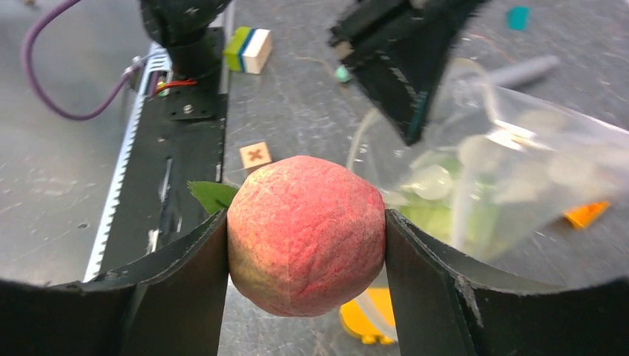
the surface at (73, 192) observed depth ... 370 mm
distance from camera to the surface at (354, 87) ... 461 mm
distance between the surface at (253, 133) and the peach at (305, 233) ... 325 mm
